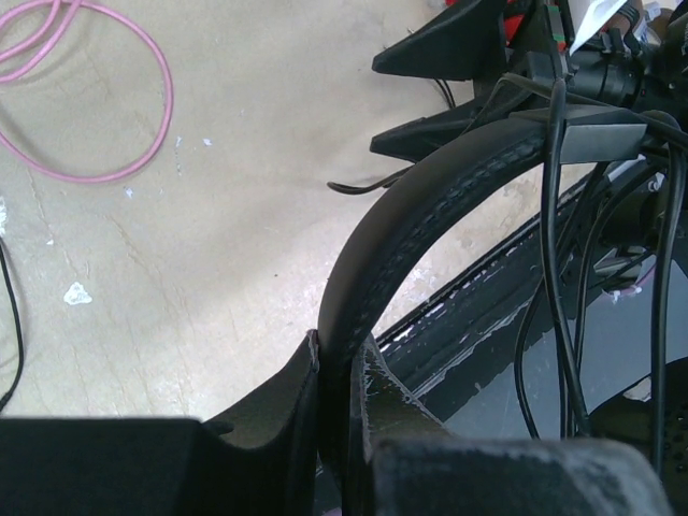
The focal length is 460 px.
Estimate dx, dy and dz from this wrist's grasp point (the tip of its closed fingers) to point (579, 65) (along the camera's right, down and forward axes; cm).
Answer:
(14.0, -14.2, 11.9)

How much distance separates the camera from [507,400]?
1.677 ft

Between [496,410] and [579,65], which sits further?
[496,410]

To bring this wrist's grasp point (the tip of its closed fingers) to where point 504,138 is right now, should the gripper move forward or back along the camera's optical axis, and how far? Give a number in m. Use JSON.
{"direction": "back", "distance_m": 0.041}

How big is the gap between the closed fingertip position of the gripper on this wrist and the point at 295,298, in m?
0.273

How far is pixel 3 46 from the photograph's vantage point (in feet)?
1.064

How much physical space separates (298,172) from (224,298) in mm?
125

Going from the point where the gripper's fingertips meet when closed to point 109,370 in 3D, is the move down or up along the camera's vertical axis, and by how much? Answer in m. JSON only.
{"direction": "down", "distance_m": 0.060}

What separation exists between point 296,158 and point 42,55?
188 millimetres

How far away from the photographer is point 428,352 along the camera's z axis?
1.545ft

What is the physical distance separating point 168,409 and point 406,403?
1.139 feet

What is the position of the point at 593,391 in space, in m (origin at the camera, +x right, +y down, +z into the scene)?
(0.318, 0.170, 0.565)

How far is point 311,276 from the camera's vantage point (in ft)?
1.382

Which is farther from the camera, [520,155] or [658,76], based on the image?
[658,76]

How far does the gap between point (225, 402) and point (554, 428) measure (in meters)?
0.389

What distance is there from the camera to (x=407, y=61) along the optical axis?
339mm

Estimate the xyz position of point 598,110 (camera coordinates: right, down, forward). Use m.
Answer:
(0.063, -0.037, 0.111)

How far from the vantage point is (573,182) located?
0.524 m

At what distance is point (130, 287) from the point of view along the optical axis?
0.366 meters

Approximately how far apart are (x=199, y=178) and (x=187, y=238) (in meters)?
0.048

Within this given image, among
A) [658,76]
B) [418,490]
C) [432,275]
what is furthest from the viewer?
[432,275]

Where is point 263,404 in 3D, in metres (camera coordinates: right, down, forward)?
(-0.015, 0.027, 0.087)

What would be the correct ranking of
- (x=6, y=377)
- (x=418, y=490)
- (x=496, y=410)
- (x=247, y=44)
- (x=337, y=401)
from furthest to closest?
(x=496, y=410) → (x=247, y=44) → (x=6, y=377) → (x=337, y=401) → (x=418, y=490)

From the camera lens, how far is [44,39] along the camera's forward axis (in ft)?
1.091

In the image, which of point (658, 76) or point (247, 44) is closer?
point (658, 76)

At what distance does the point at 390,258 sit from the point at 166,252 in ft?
0.999

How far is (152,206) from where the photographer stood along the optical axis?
36.7cm
